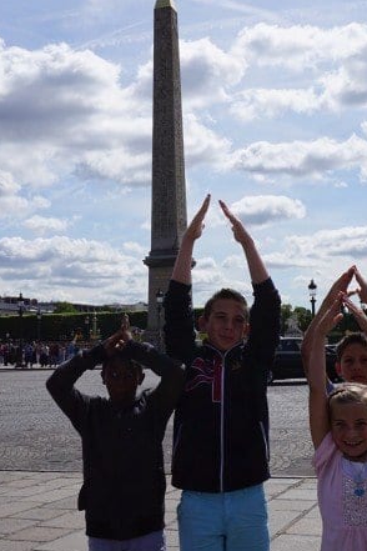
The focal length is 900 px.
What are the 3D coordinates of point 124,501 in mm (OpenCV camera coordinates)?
(-212, 812, 3290)

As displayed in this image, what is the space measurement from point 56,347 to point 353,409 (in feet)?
159

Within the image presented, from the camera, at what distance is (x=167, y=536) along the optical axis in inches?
258

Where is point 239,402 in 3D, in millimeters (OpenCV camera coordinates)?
(205, 467, 3339)

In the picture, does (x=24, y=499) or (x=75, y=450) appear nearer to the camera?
(x=24, y=499)

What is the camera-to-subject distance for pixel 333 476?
2958 millimetres

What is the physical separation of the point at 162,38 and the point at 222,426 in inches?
1548

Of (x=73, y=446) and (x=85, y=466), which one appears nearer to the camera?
(x=85, y=466)

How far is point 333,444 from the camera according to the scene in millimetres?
3013

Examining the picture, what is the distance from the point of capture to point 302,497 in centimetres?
802

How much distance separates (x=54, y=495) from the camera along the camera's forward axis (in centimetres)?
845

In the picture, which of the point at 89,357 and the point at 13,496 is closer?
the point at 89,357

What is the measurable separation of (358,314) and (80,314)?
67.7 metres

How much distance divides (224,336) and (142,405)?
1.31 ft

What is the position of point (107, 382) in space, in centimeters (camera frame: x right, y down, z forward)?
(-28, 40, 337)

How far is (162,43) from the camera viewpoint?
4097 cm

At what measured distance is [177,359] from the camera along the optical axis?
354 centimetres

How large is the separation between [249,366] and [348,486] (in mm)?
644

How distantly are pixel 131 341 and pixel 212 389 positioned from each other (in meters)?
0.36

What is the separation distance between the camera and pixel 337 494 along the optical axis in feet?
9.60

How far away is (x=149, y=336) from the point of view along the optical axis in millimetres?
48086

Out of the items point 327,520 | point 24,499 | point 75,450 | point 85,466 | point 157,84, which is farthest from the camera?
point 157,84

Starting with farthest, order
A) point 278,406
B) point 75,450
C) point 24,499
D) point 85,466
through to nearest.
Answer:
point 278,406 → point 75,450 → point 24,499 → point 85,466
